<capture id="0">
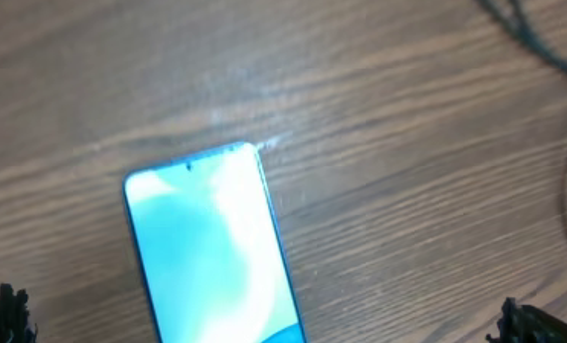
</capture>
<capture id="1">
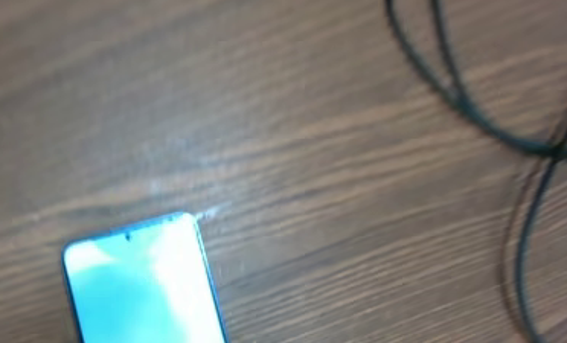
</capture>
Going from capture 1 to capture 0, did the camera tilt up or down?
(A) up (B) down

B

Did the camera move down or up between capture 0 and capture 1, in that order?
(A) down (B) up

B

